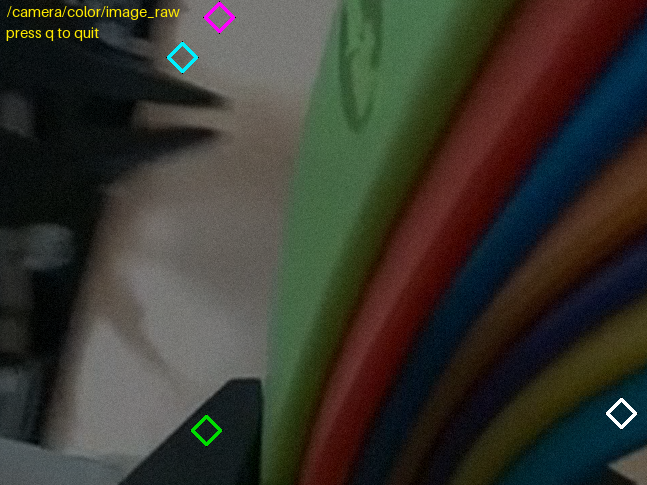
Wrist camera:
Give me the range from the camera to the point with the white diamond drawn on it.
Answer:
6.7 cm
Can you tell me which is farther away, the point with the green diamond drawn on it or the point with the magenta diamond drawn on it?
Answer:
the point with the magenta diamond drawn on it
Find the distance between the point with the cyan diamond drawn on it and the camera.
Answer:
56.2 cm
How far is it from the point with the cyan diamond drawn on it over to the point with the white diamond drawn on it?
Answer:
52.4 cm
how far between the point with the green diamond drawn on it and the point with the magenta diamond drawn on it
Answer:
45.2 cm
